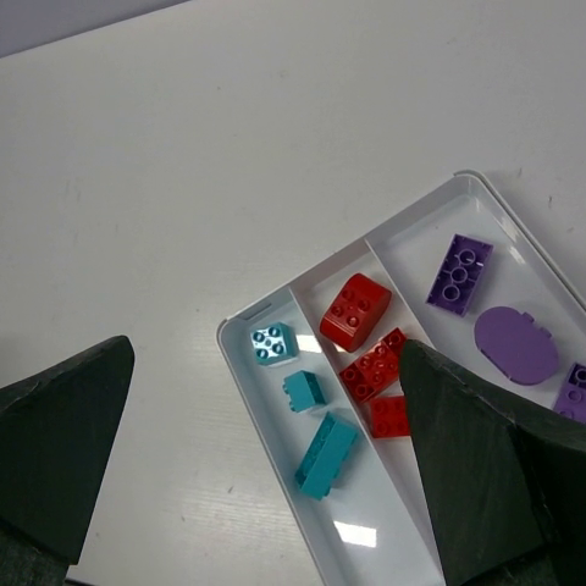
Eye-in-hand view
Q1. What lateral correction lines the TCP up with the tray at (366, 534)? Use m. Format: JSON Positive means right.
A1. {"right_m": 0.074}

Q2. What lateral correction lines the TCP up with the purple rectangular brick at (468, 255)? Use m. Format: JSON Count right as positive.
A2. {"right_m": 0.158}

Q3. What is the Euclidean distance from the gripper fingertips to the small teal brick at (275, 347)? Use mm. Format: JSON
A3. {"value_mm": 284}

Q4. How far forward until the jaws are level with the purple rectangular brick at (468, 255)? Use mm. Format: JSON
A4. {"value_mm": 195}

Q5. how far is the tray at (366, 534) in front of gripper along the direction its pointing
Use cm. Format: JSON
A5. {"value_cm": 1.5}

